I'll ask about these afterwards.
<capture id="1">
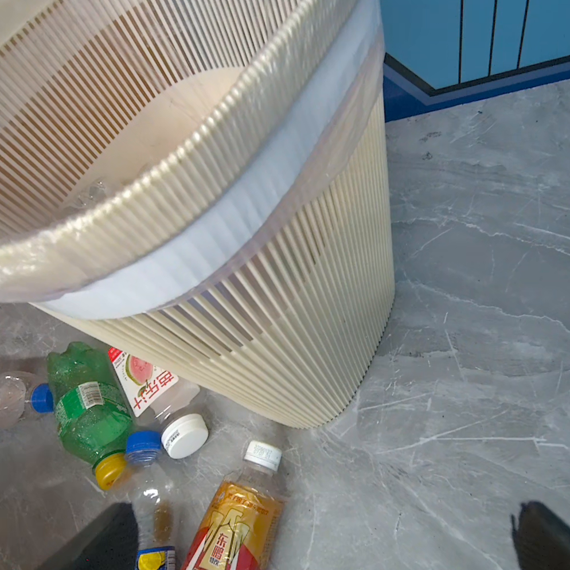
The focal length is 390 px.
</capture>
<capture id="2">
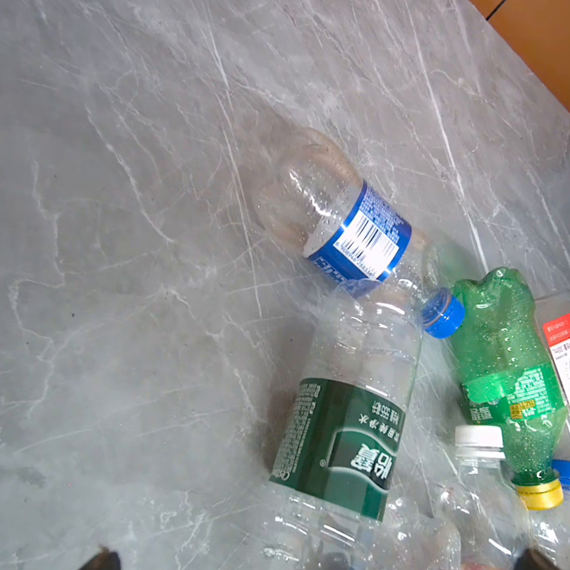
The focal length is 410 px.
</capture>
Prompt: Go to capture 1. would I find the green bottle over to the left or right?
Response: Left.

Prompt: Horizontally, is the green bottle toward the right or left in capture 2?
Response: Right.

